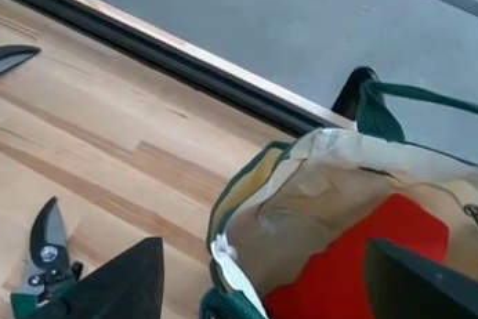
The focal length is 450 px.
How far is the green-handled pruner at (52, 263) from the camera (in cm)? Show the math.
Real span ≈ 4.1 cm
Edge pixels: (30, 257), (80, 272)
Span in the image = √((80 - 30)² + (272 - 257)²) = 52 px
Depth = focal length × real span / span in the image = 450 × 4.1 / 52 = 35.5 cm
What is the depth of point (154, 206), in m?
0.38
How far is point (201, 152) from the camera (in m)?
0.40
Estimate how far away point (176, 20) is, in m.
1.52
